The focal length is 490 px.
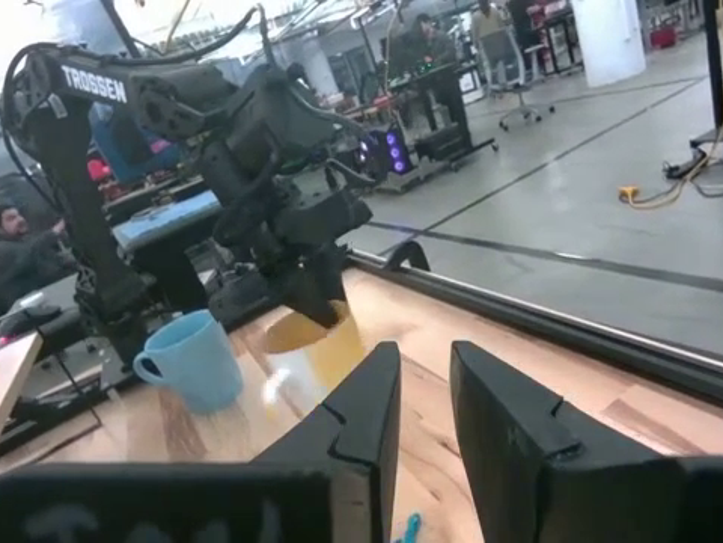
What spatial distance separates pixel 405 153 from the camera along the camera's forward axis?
15.556ft

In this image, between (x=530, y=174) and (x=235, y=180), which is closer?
(x=235, y=180)

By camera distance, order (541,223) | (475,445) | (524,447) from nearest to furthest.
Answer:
(524,447) < (475,445) < (541,223)

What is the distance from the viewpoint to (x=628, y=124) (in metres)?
3.980

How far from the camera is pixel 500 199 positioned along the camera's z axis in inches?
139.63

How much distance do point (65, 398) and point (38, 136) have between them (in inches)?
15.27

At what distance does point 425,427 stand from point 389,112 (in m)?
4.747

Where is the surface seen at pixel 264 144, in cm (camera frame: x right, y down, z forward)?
(-7.6, -10.0, 38.7)

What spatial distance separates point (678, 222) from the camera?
2.283 m

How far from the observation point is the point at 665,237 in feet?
7.230

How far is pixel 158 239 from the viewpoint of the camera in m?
1.092

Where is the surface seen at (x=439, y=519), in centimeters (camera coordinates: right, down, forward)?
(5.2, 16.7, 32.6)

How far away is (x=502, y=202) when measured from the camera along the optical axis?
346.7cm

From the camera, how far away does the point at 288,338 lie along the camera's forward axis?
474 mm

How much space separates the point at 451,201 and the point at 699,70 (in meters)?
2.811

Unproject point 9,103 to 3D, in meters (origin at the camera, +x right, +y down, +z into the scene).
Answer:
(-0.379, -0.181, 0.534)

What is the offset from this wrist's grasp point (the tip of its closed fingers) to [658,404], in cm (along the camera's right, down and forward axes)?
(20.0, 7.7, 23.2)

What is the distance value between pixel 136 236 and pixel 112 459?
63.5 cm

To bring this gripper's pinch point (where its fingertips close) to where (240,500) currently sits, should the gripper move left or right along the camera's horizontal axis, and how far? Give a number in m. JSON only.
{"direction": "left", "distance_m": 0.023}

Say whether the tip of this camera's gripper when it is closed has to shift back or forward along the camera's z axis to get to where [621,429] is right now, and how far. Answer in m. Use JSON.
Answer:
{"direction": "forward", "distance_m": 0.226}

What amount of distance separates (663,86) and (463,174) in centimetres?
204.6

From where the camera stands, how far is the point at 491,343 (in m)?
0.489

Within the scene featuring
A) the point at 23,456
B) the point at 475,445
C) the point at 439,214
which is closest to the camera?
the point at 475,445

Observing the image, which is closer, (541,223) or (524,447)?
(524,447)

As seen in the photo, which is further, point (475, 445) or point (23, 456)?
point (23, 456)

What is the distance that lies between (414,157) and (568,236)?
2448 mm

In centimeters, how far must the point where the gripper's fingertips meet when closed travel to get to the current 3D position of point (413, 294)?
55.8
